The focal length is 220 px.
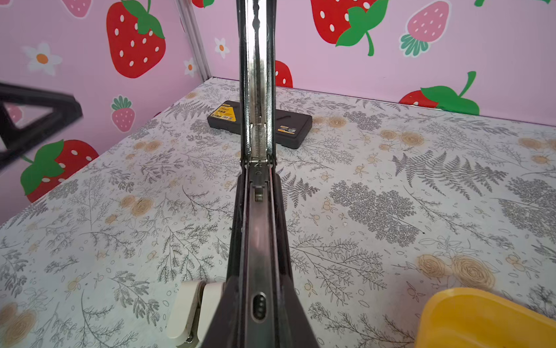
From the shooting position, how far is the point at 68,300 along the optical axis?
0.30m

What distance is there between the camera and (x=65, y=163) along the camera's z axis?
516 mm

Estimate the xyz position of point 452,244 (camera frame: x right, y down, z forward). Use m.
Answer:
(0.223, 0.084, 0.311)

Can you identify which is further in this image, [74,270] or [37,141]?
[74,270]

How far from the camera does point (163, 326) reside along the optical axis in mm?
272

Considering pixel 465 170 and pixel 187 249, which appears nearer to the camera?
pixel 187 249

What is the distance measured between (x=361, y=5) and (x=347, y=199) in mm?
400

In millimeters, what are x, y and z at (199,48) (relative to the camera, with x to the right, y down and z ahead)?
(-277, -410, 740)

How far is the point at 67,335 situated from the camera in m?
0.27

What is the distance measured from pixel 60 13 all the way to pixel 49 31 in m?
0.04

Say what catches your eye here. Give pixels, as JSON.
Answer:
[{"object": "open stapler", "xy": [258, 210]}]

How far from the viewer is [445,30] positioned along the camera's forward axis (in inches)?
17.58

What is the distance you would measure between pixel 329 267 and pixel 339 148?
227mm

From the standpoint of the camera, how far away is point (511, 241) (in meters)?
0.31

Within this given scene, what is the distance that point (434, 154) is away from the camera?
1.373 ft

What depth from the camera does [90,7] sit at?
1.546 ft

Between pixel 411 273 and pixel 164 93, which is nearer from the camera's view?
pixel 411 273

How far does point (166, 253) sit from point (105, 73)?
49.8cm
